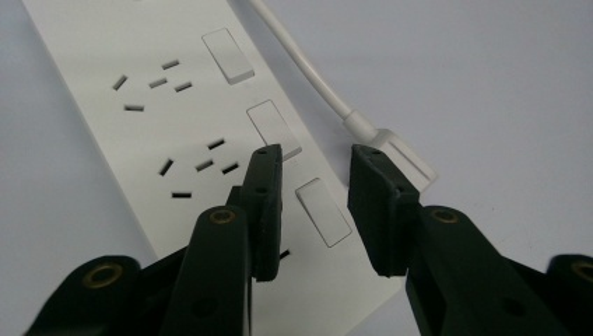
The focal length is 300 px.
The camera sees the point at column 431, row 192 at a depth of 17.9 cm.
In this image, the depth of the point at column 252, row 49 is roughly 15.2 cm.
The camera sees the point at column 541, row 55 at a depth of 23.4 cm.
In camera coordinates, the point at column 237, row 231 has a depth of 6.6 cm.
